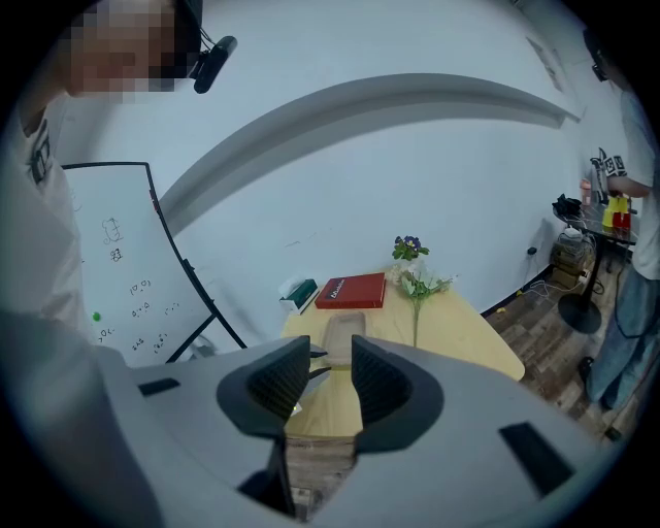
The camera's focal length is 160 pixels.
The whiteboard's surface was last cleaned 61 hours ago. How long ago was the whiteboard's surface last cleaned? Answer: It was last cleaned 61 hours ago.
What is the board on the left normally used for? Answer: It is used for writing and drawing with erasable markers.
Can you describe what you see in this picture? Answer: A black-fingered gripper points toward a light wooden table holding a red box or book and some flowers, with a whiteboard on the left, a person at each side and a small dark table on the right.
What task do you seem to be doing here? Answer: Handling items on a table
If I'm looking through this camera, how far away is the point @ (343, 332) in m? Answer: 0.404
